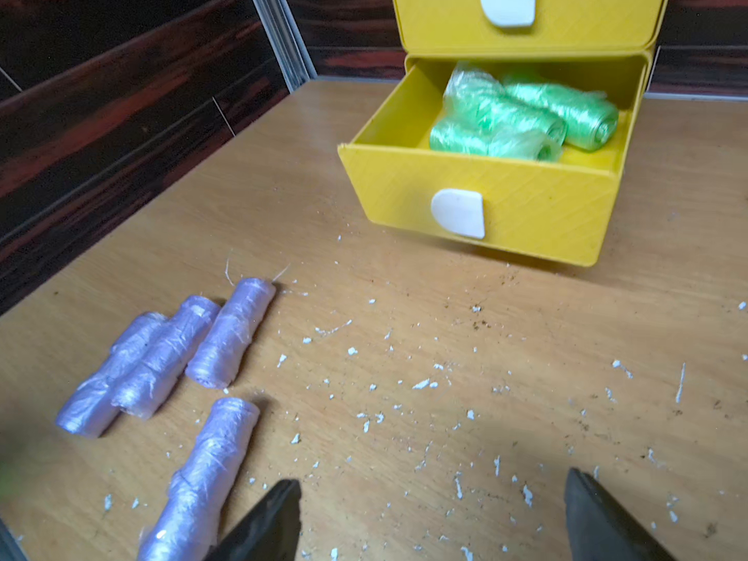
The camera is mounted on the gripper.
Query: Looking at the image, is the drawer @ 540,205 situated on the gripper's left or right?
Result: right
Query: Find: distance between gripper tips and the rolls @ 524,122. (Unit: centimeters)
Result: ~26.1 centimeters
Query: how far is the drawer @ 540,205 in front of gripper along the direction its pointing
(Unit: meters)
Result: ~0.150 meters
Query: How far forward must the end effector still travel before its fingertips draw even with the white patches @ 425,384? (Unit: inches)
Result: ~6.3 inches
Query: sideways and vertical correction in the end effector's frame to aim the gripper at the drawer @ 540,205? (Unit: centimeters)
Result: 6.8 centimeters to the right and 4.1 centimeters up
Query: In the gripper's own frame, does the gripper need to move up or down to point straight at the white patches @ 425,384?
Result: down
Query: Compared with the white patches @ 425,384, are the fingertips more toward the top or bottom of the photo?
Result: bottom
